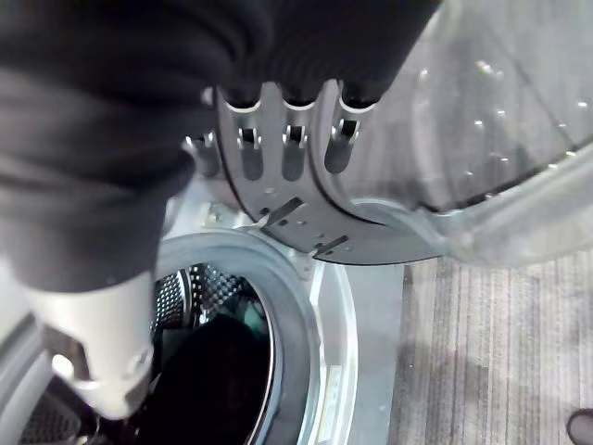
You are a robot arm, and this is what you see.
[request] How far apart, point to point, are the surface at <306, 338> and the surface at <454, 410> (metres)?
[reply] ~0.469 m.
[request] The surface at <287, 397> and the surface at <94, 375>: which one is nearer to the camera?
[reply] The surface at <94, 375>.
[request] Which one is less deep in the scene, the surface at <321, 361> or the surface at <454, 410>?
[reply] The surface at <321, 361>.
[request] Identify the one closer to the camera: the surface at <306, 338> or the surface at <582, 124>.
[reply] The surface at <582, 124>.
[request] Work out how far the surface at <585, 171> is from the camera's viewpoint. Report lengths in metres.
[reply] ~0.142 m.
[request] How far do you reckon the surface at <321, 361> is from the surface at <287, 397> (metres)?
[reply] ~0.076 m.
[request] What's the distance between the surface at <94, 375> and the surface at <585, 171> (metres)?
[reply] ~0.222 m.
